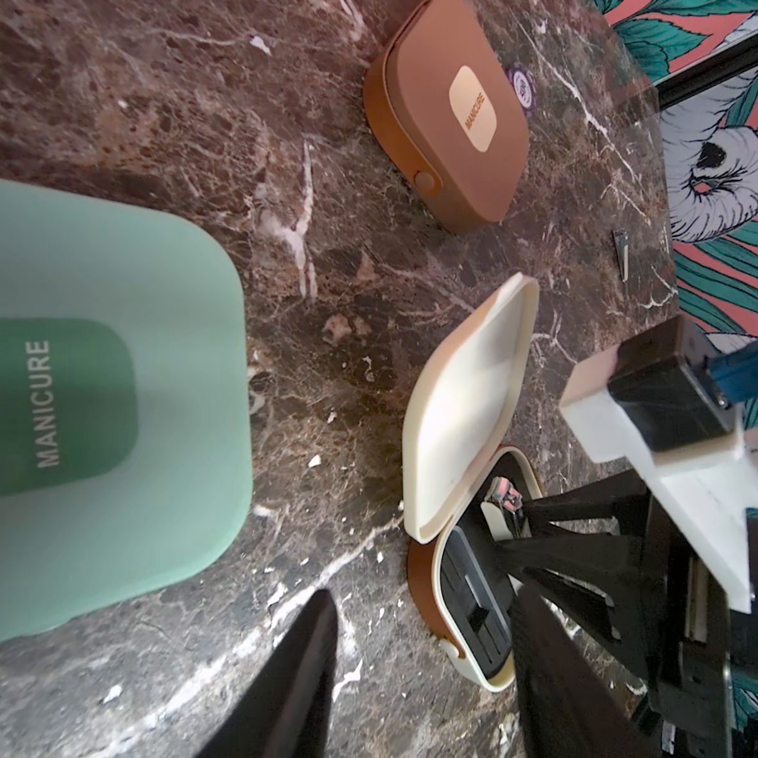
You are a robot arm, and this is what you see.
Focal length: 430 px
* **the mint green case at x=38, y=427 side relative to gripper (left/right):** left
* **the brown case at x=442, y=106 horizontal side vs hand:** right
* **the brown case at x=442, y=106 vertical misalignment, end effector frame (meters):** up by 0.103
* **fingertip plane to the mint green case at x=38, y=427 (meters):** 0.027
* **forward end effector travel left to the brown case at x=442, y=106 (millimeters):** 206
